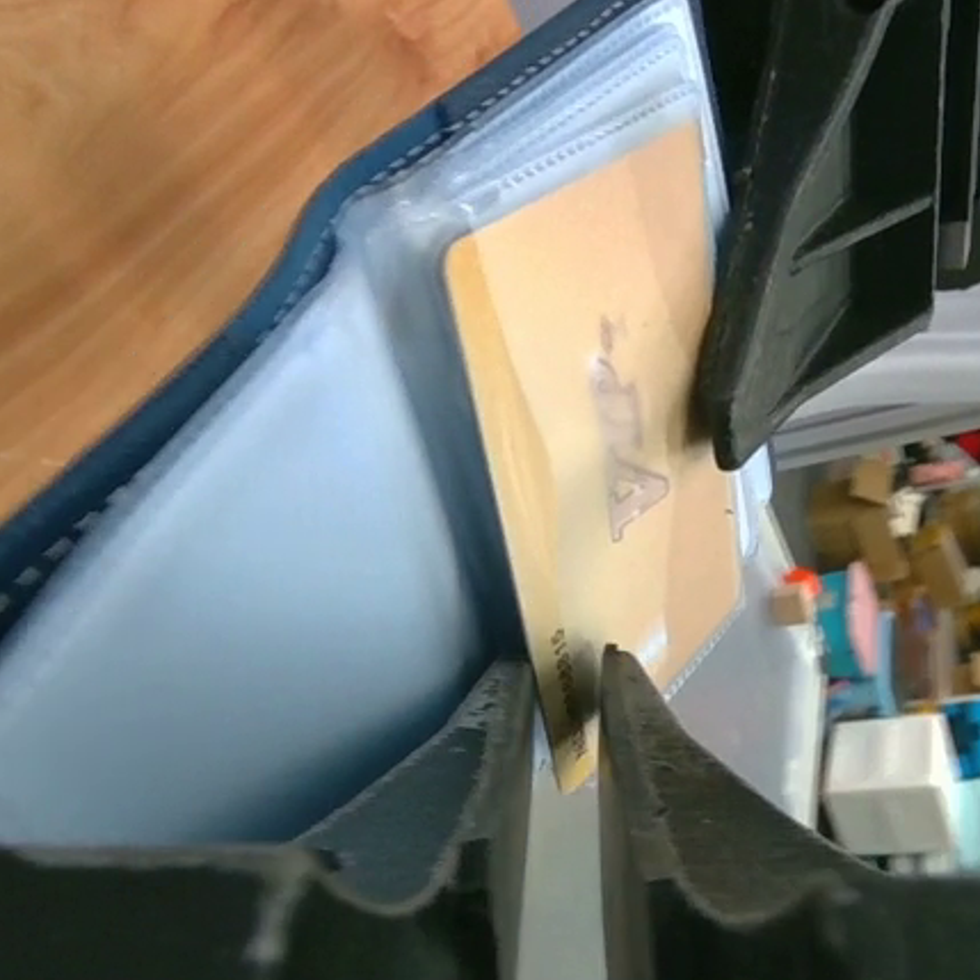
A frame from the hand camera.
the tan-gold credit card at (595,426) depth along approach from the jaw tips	1.5 cm
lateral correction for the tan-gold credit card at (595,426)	0.4 cm right
